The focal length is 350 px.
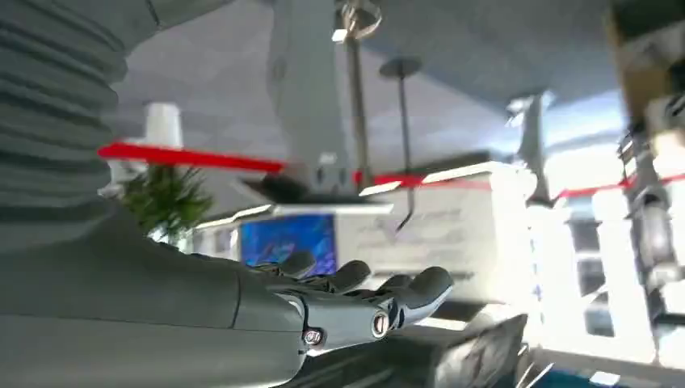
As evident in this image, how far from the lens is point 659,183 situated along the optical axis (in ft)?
4.53

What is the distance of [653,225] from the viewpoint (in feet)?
4.49

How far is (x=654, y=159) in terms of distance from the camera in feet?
4.57

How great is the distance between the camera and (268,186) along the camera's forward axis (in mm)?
1204

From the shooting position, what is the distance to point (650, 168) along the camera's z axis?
4.564 feet

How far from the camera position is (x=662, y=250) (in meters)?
1.34

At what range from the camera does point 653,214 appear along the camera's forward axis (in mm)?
1373

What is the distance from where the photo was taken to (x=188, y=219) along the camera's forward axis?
264.7cm
